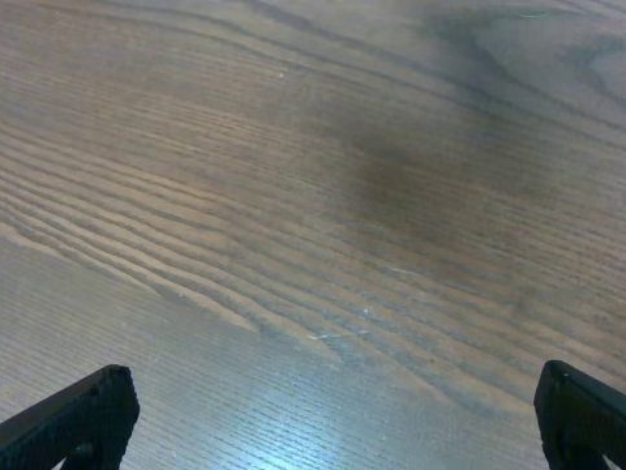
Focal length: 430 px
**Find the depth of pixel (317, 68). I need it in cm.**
31.8 cm

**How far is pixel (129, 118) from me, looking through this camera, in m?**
0.331 m

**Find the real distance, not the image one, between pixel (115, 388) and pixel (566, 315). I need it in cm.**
26.4 cm

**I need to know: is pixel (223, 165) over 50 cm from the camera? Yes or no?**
no

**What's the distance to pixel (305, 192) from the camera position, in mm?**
299 mm

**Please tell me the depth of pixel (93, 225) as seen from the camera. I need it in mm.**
317 mm

